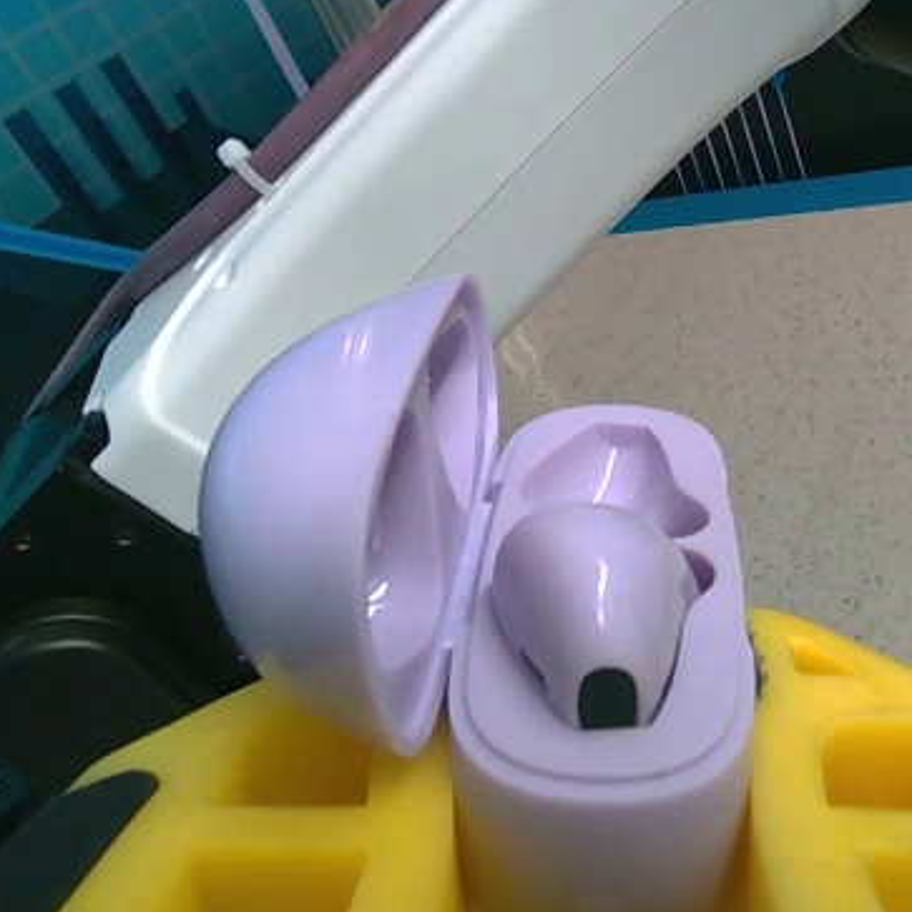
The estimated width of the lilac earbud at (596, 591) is 13 millimeters.
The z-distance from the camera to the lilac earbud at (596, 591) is 59 millimeters.
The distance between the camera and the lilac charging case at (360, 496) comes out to 59 millimeters.
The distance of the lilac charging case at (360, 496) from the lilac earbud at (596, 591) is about 15 millimeters.
